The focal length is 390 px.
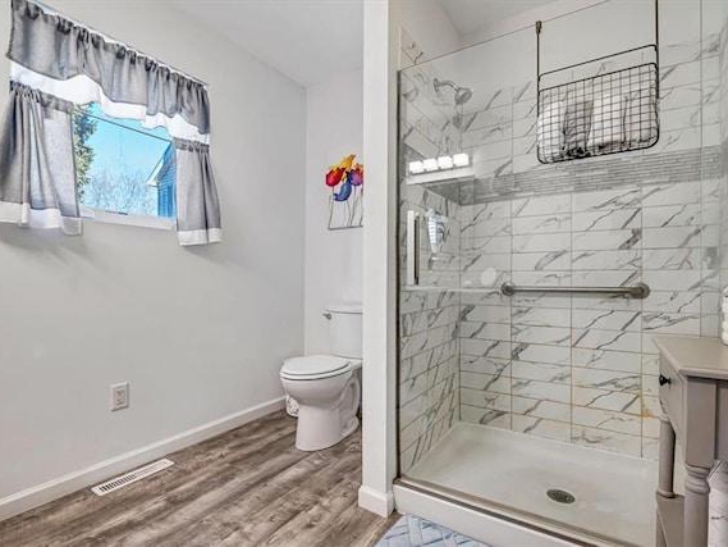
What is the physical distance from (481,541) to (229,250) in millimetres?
1922

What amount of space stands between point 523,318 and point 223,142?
6.57 feet

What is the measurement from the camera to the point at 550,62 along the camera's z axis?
2.00 m

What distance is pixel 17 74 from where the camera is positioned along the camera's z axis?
1528mm

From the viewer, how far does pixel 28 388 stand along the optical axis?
5.09ft

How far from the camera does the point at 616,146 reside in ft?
5.67

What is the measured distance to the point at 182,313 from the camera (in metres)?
2.11

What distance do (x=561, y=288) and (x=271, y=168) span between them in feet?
6.37

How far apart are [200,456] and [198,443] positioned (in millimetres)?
164

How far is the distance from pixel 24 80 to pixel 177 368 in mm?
1417

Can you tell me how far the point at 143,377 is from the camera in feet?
6.36

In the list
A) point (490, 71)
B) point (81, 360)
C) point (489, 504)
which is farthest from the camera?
point (490, 71)

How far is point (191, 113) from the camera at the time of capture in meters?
2.12

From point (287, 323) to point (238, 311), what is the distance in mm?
428

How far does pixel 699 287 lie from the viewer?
1677mm

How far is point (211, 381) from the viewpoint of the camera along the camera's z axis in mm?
2249

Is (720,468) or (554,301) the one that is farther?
(554,301)

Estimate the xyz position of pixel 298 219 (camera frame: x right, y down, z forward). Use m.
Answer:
(-0.48, -0.39, 2.85)

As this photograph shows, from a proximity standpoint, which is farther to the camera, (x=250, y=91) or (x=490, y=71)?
(x=250, y=91)

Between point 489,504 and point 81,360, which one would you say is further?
point 81,360

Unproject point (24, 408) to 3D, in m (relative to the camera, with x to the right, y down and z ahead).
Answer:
(-1.33, 0.53, 1.54)

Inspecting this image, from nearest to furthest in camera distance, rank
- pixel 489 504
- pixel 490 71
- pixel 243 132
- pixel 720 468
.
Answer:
pixel 720 468 → pixel 489 504 → pixel 490 71 → pixel 243 132

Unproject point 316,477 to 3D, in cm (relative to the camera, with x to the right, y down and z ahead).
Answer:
(-22, 94, 178)
